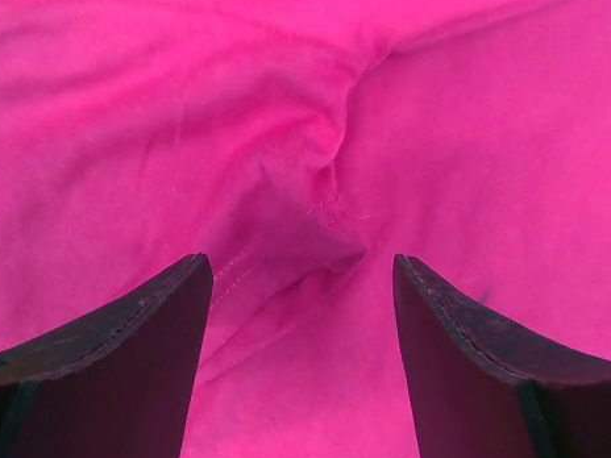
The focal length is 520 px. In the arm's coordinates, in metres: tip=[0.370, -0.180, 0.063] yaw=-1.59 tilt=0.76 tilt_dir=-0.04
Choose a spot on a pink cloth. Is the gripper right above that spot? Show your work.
Pink cloth: pixel (304, 83)
Spot straight below the gripper: (302, 241)
Offset right in the picture ~ 0.001 m
Offset up in the picture ~ 0.055 m
Picture right, in the arm's axes = (cos(yaw), sin(yaw)) = (cos(-1.59), sin(-1.59)) = (-0.019, -1.000)
Picture up, in the arm's axes = (-sin(yaw), cos(yaw)) = (1.000, -0.019)
Move = offset right * picture right + offset up * picture up = 0.001 * (-0.019, -1.000) + 0.055 * (1.000, -0.019) = (0.055, -0.002) m
New position = tip + move = (0.370, -0.180) + (0.055, -0.002) = (0.425, -0.182) m
Length of the move = sqrt(0.055**2 + (-0.002)**2) = 0.055 m
Lined up (within 0.02 m)? 0.055 >= 0.02, so no
